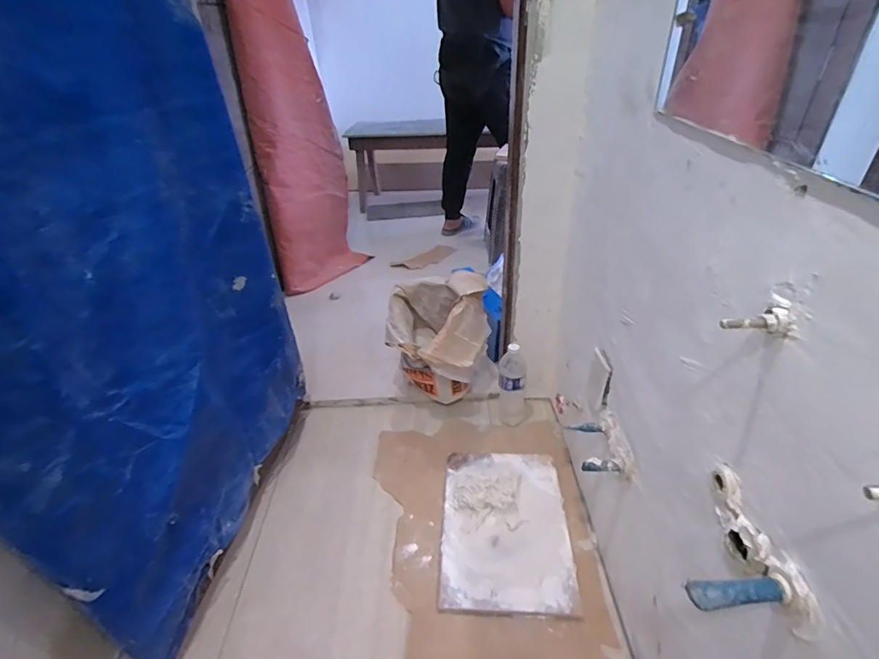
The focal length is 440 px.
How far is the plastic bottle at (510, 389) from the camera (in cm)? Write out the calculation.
Edge pixels: (512, 342), (512, 426)
True size ~ 24.2 cm
Apparent size = 426 - 342 = 84 px
Distance from the camera = focal length * true size / apparent size = 440 * 24.2 / 84 = 126.8 cm
